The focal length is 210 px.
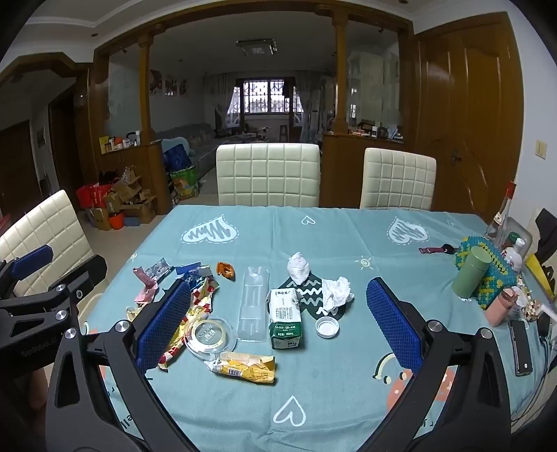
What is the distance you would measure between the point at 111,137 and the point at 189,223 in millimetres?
2516

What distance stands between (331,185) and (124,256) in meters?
2.147

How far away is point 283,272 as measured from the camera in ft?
1.524

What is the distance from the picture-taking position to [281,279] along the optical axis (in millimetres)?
446

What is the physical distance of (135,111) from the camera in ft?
6.516

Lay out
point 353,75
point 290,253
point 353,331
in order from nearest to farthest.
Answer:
point 353,331 → point 290,253 → point 353,75

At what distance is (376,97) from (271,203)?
2181 millimetres

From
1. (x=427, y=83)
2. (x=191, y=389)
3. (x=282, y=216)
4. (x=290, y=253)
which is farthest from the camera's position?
(x=427, y=83)

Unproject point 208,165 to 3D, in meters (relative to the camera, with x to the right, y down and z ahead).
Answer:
(-1.259, -1.055, 3.665)

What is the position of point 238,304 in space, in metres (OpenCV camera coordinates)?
(-0.075, 0.154, 0.386)

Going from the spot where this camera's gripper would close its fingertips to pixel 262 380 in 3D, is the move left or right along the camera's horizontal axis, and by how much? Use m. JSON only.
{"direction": "left", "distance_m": 0.023}

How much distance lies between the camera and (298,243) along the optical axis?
55.7 centimetres

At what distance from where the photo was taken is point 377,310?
3.96 inches

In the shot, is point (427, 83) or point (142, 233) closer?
point (427, 83)

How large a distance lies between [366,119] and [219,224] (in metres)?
2.298

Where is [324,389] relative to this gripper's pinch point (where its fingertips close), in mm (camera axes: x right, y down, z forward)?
(67, 204, 106)

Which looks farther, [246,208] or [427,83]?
[427,83]

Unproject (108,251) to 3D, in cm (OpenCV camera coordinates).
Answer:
(-172.2, 28.4, 167.1)

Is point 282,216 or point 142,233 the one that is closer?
point 282,216

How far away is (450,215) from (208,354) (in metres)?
0.975

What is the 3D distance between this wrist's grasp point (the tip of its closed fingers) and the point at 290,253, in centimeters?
39.5

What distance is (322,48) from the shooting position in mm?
3095

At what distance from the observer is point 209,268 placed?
0.436m

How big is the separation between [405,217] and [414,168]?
0.299 metres

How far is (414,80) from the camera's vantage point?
1488 mm

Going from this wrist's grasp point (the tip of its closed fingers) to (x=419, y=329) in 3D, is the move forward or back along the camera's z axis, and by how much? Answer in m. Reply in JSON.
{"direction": "back", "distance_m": 0.061}

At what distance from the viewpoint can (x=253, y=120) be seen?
5.276 metres
